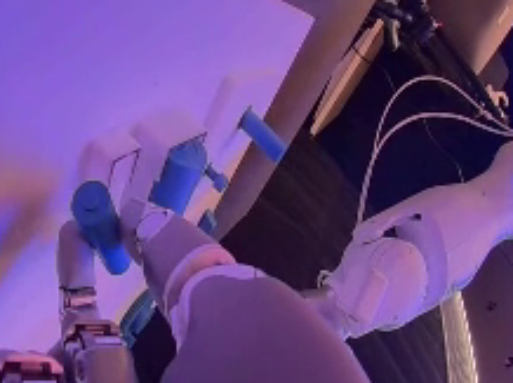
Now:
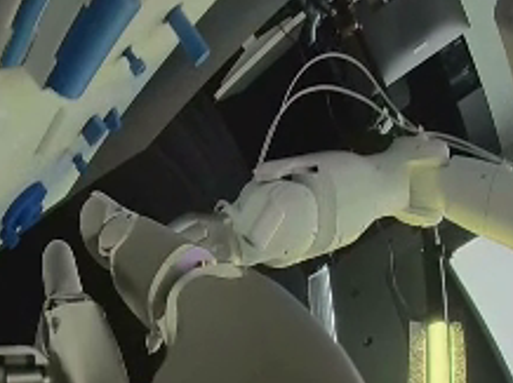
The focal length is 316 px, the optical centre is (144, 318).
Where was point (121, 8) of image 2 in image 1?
[188, 173]
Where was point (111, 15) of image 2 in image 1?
[181, 182]
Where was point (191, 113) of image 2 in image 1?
[293, 155]
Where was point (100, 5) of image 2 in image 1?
[169, 178]
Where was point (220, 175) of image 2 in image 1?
[329, 207]
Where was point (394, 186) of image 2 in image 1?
[504, 208]
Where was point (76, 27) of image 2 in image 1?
[153, 198]
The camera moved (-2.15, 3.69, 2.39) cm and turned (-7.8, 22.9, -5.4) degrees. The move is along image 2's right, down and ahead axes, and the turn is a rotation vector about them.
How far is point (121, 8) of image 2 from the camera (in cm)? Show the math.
Match in image 1: (188, 173)
Lens distortion: too large to triangulate
Estimated depth ≈ 12.4 cm
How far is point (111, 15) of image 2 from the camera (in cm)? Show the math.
Match in image 1: (181, 182)
Lens distortion: too large to triangulate
Estimated depth ≈ 12.6 cm
